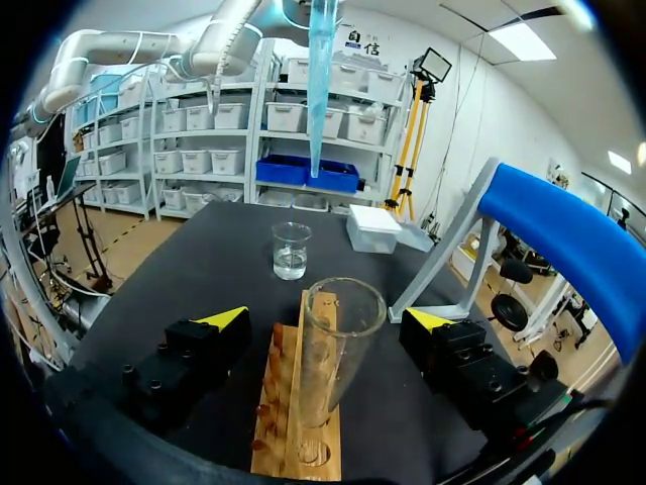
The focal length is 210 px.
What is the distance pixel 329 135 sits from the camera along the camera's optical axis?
1.507 m

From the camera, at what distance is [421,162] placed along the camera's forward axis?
7.011 ft

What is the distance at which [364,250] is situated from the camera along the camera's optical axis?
0.481m

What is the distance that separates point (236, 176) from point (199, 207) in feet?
1.677

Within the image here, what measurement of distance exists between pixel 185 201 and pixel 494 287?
134.20 inches

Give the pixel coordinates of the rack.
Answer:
(297, 429)

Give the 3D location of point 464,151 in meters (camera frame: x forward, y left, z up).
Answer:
(2.061, -1.682, 1.044)

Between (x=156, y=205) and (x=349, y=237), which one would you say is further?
(x=156, y=205)

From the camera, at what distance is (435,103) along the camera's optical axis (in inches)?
71.30

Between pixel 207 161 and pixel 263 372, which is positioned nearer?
pixel 263 372

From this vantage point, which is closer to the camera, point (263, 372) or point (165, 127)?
point (263, 372)

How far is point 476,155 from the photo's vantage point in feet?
6.809

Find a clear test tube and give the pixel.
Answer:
(338, 338)

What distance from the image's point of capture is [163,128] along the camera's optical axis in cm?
155.2

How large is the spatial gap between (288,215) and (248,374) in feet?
1.518

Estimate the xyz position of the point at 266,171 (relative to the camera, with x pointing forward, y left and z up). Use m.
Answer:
(1.611, 0.486, 0.523)

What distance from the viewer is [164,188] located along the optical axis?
6.133ft

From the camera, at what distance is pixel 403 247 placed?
0.526 metres

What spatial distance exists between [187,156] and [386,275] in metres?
2.018
